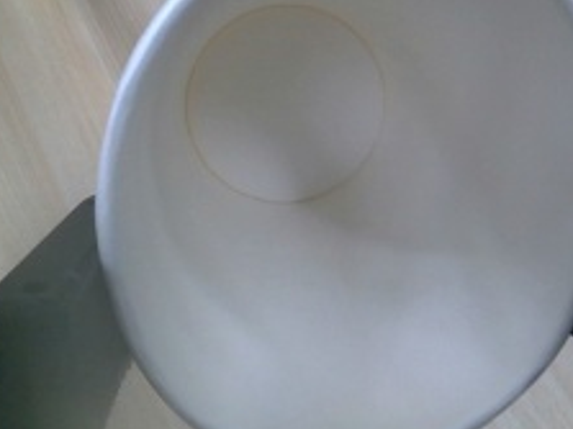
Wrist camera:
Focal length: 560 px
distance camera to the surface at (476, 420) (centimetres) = 8.4
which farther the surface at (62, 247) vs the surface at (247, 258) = surface at (247, 258)
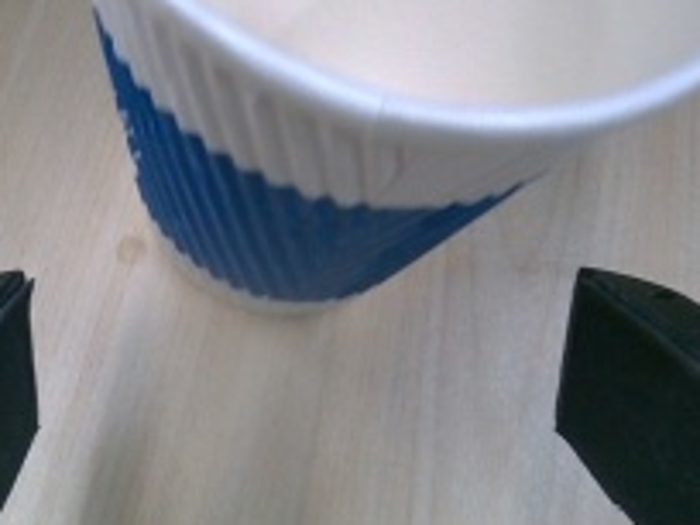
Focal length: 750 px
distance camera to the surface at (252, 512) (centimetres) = 13.1
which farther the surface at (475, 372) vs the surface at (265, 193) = surface at (475, 372)
